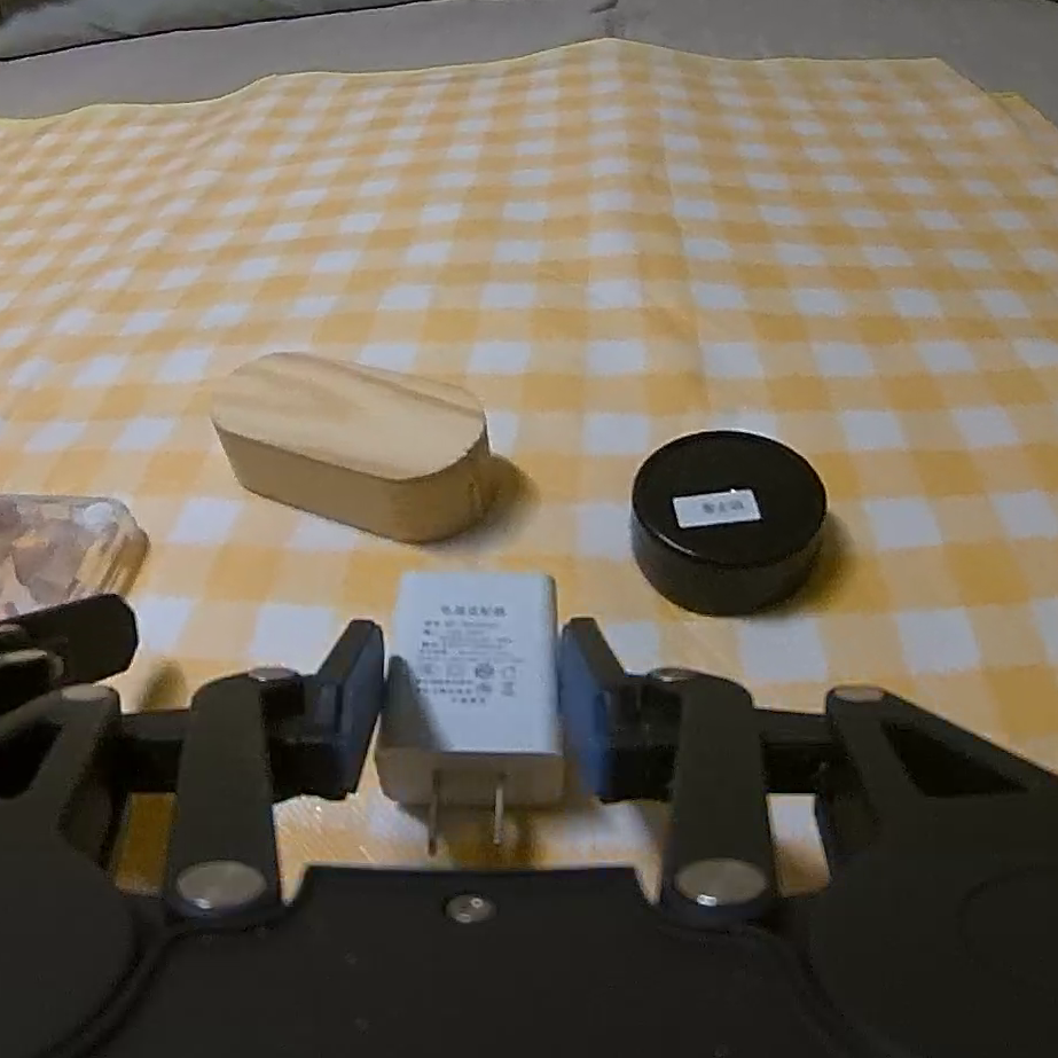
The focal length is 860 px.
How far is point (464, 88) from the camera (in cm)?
53.1
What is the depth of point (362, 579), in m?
0.216
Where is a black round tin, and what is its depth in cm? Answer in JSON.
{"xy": [730, 516], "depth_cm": 19.7}
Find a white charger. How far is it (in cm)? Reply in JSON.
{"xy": [475, 682], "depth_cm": 13.6}
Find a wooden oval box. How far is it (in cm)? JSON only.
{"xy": [352, 441], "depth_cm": 22.4}
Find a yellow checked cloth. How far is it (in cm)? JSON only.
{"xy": [575, 229], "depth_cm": 35.5}
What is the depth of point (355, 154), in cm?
46.5
